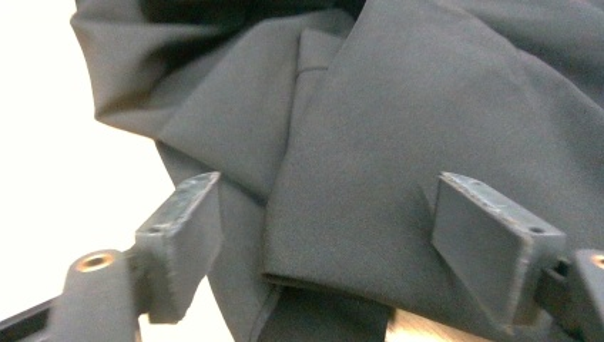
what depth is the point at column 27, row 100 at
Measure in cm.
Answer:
18.1 cm.
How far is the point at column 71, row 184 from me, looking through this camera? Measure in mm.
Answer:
154 mm.
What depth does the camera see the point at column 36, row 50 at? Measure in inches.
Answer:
8.0 in.
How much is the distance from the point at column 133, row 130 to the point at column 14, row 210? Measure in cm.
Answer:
6.4 cm.
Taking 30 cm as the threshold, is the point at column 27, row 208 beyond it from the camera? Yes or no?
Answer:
No.
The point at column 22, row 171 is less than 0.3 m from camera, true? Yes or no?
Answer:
Yes.
